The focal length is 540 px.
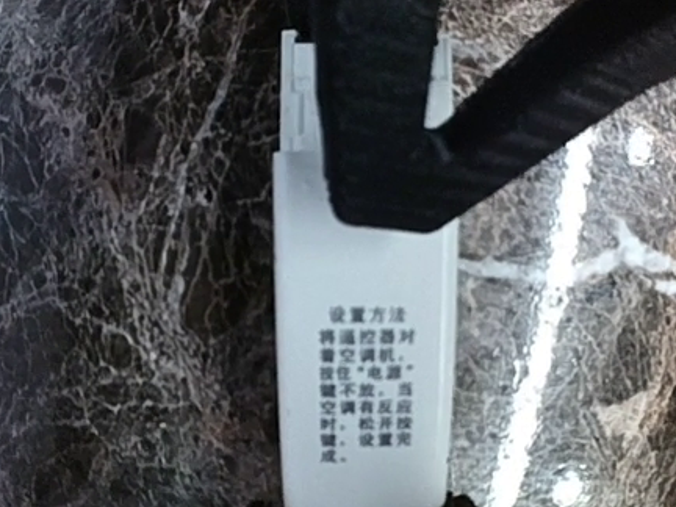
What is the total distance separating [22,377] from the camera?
11.2 centimetres

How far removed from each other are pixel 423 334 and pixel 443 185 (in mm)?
28

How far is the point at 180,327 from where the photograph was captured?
11.2 cm

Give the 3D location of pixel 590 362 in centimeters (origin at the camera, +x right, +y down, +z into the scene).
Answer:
(5.8, 2.5, 11.3)

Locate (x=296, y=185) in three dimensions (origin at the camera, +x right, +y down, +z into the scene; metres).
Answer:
(-0.006, -0.010, 0.081)

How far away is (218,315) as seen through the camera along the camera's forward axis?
0.111m

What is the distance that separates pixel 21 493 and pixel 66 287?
59 millimetres

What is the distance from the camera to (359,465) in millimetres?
84

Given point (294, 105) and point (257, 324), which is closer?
point (294, 105)

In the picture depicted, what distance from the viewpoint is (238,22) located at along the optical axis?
107 millimetres

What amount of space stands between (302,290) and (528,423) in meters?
0.067

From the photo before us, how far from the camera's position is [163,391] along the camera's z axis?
0.113m

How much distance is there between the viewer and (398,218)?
0.067 metres

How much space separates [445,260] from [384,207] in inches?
0.80

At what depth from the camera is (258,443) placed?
0.113 metres

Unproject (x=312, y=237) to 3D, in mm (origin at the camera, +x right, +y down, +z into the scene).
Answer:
(-4, -2, 81)

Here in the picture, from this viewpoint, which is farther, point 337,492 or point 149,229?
point 149,229

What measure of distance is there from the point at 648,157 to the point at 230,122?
95 millimetres

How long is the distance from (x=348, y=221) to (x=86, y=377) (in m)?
0.081

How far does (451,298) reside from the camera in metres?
0.082

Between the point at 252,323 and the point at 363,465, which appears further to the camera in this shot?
the point at 252,323
